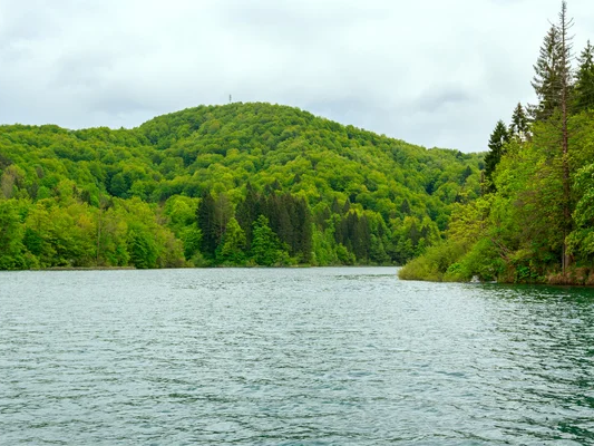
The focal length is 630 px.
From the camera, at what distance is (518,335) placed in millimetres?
28066

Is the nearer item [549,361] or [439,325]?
[549,361]

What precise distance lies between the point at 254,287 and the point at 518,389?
176 feet

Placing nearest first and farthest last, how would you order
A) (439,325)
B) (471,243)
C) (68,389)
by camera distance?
1. (68,389)
2. (439,325)
3. (471,243)

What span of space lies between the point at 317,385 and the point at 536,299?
99.9 feet

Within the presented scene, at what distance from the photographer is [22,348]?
2547cm

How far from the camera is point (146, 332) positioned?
30454 mm

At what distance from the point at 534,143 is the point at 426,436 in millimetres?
56581

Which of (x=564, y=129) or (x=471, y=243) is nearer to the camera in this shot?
(x=564, y=129)

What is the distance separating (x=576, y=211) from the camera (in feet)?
173

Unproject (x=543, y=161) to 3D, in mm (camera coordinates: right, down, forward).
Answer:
(24090, -6049, 61581)

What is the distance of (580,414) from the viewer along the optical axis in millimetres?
15430

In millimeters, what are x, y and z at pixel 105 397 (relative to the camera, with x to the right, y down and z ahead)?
(-5323, 4844, 17539)

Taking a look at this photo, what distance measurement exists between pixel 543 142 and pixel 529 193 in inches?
225

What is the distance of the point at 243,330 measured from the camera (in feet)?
103

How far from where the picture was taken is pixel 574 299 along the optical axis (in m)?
43.8

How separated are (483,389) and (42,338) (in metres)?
19.5

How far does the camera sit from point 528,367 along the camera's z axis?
21.1 metres

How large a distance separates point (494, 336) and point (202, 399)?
15.7m

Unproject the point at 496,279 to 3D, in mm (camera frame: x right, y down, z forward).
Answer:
(21944, 6191, 69278)

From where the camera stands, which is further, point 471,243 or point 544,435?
point 471,243

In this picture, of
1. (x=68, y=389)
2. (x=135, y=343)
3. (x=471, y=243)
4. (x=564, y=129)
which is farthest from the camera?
(x=471, y=243)

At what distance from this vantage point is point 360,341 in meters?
27.2
